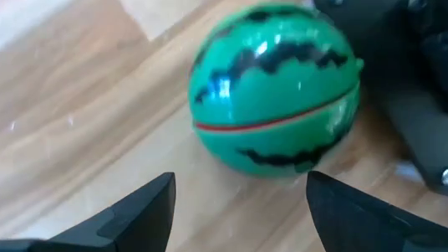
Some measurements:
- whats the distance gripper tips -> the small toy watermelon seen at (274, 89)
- 4.1 cm
